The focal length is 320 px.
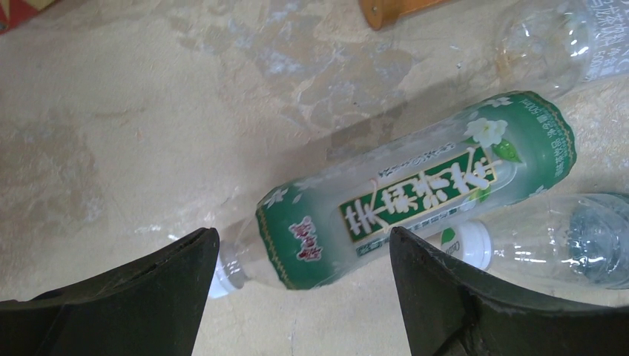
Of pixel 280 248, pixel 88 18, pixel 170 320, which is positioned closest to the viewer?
pixel 170 320

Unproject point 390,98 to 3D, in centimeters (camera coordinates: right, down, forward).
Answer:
(5.0, -5.8, 22.1)

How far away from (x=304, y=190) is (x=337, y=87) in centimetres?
8.6

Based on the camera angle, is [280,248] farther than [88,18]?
No

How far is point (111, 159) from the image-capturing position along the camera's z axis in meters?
0.211

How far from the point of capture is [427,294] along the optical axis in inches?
3.89

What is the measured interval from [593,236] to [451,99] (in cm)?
12.1

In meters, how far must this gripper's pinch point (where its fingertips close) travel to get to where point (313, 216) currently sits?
0.016

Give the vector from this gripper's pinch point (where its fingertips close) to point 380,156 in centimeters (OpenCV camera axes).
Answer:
(4.1, -3.8, 3.0)

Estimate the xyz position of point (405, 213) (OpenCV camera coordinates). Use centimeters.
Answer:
(4.5, 1.6, 16.5)

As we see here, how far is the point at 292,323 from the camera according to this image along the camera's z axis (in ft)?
0.761

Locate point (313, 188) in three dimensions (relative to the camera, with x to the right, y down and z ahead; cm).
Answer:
(-0.3, 0.4, 17.2)

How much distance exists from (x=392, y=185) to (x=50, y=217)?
0.735ft

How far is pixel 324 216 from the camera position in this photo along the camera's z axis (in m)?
0.162

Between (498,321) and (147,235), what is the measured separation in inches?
8.61

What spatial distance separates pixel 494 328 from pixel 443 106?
0.618 feet

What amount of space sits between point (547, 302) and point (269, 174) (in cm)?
17.7

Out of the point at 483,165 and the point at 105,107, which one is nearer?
the point at 483,165

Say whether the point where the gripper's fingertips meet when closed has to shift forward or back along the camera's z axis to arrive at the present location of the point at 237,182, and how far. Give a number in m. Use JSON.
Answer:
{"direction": "forward", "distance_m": 0.070}

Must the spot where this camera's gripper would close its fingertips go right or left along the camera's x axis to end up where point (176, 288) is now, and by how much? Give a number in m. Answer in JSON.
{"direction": "left", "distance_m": 0.039}

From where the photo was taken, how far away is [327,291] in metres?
0.232

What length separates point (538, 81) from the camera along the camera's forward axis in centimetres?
19.2

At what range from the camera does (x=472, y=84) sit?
224 millimetres

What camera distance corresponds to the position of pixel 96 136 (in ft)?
0.685

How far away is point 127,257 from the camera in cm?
21.8

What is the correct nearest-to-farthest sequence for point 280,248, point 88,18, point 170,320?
point 170,320, point 280,248, point 88,18

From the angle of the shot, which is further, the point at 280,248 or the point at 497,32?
the point at 497,32
